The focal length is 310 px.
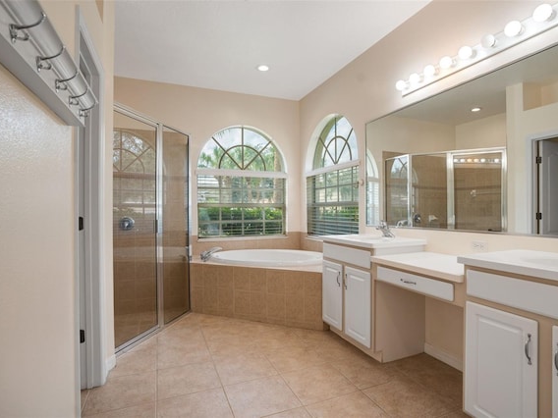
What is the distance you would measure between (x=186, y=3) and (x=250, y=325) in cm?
279

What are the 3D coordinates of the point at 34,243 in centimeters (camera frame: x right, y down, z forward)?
(-68, 10, 90)

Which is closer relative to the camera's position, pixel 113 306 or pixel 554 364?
pixel 554 364

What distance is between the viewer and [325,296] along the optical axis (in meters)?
2.76

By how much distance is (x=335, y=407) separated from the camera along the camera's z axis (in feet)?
5.69

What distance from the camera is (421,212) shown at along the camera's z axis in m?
2.47

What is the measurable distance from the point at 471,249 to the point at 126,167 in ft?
8.65

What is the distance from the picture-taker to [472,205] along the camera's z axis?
6.74 ft

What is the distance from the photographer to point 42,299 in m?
0.97

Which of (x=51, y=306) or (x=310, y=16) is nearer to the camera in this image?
(x=51, y=306)

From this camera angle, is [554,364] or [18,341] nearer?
[18,341]

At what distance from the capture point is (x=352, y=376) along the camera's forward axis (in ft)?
6.77

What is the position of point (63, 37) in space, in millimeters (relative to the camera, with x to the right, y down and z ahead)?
(-766, -610, 1148)

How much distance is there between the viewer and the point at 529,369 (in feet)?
4.05

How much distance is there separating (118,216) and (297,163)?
2684mm

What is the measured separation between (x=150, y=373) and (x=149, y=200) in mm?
1386

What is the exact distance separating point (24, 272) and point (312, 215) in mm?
3669

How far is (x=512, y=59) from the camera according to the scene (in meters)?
1.79

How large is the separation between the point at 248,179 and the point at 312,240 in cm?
125

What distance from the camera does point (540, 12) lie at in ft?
5.22

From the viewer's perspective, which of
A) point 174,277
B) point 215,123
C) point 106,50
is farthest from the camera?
point 215,123

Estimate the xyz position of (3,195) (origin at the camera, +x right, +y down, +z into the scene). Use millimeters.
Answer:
(-613, -30, 725)

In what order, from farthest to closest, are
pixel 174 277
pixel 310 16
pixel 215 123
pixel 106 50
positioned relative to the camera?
pixel 215 123
pixel 174 277
pixel 310 16
pixel 106 50
